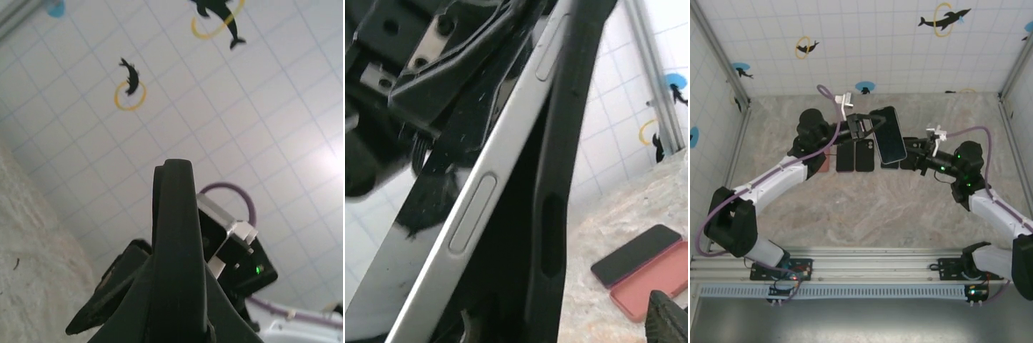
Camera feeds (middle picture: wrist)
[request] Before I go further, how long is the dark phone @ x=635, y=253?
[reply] 5.7in
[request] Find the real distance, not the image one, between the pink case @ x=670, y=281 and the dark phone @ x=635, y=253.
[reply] 3.5in
